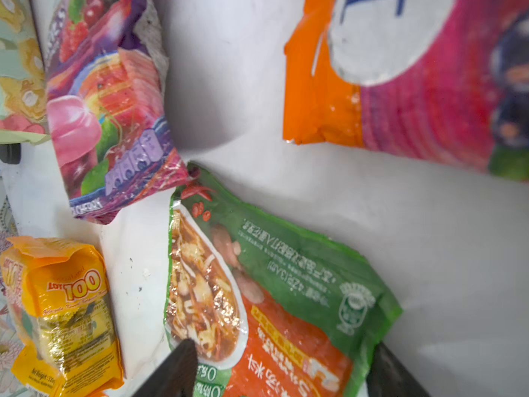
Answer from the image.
- what's the in-plane offset to the bag near 68,364 from the tool tip's line
Reply in plain English.
- Just 7 inches left and 5 inches down.
- Does the hand's line of travel pass the green packet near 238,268 at a distance of 0.4 inches or less?
- No.
- For this image, determine the depth of the bag near 68,364. Reply in plain English.
- I'd estimate 9 inches.
